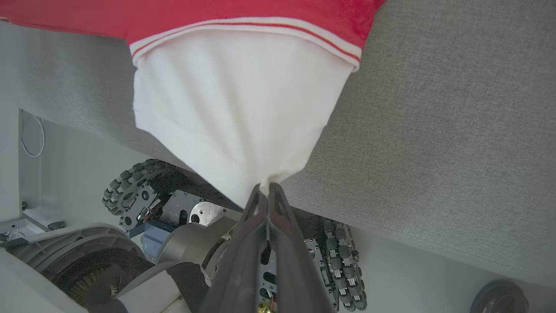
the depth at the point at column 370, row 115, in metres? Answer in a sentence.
Along the camera's viewing axis, the point at column 370, row 115 is 0.168 m out.
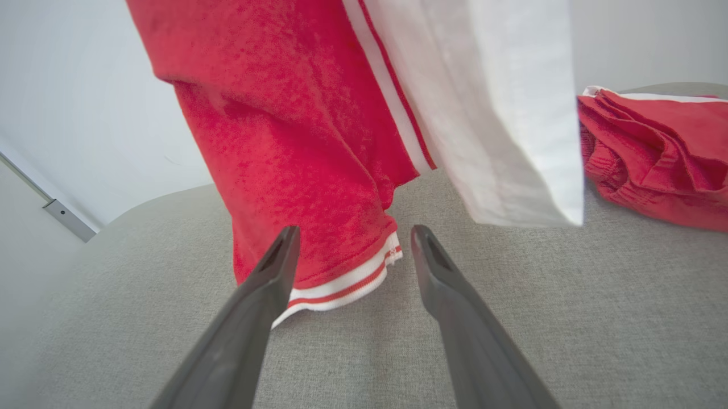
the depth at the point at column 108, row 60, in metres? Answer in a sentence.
Along the camera's viewing axis, the point at column 108, row 60 is 0.552 m out.
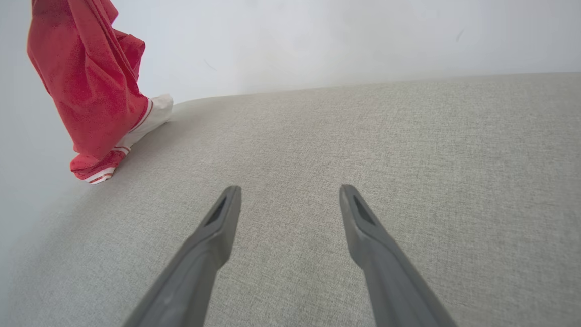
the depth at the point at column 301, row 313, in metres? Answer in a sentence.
Along the camera's viewing axis, the point at column 301, row 313 is 0.142 m out.
